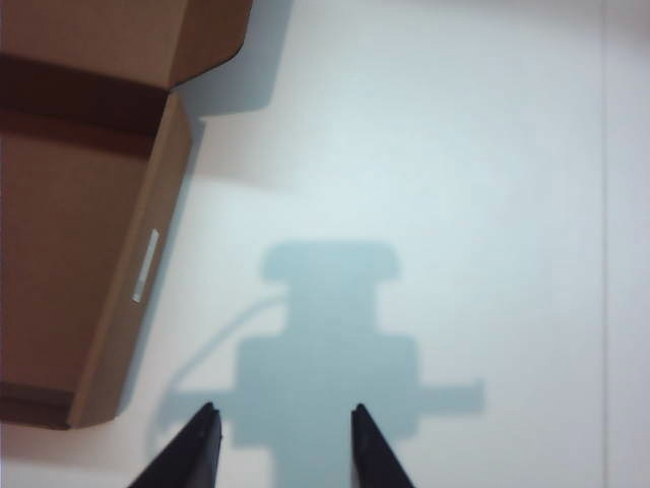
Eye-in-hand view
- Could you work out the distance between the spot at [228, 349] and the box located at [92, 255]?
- 4.2 inches
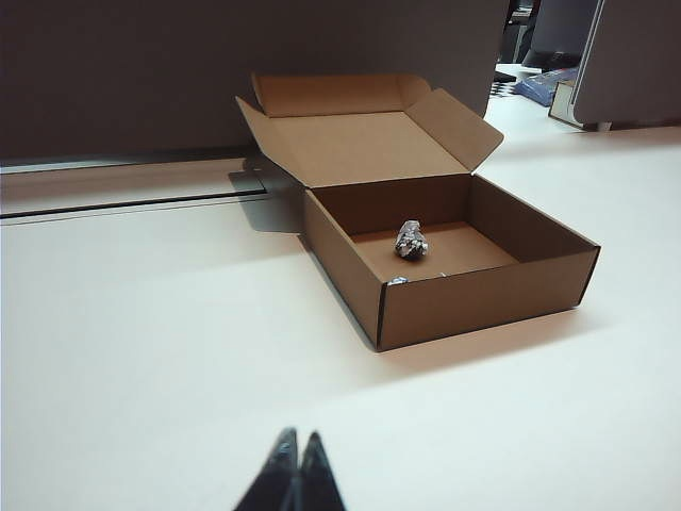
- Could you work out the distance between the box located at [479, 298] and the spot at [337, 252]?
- 5.0 inches
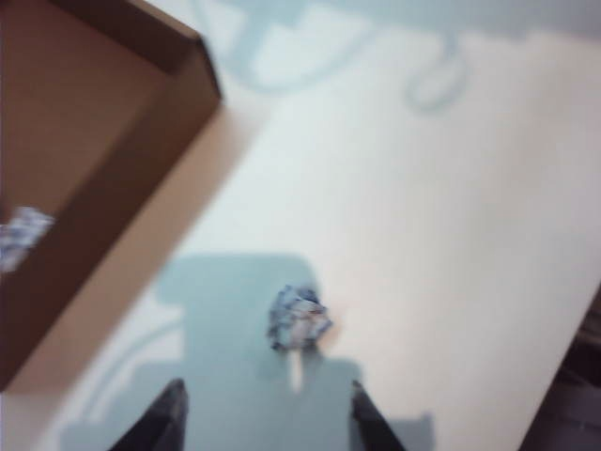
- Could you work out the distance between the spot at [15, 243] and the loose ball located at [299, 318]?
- 6.6 inches
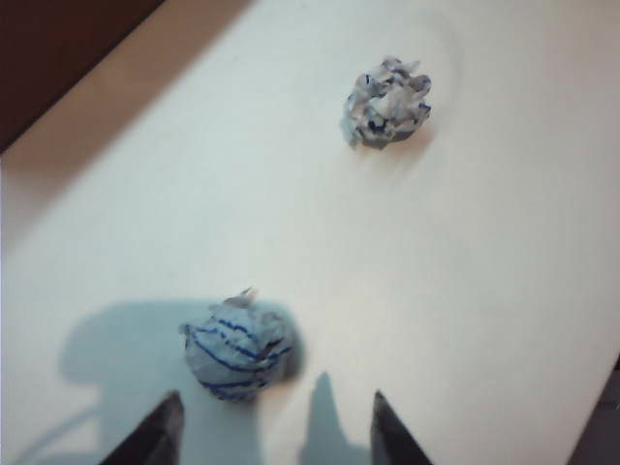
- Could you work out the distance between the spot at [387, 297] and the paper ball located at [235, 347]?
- 2.6 inches
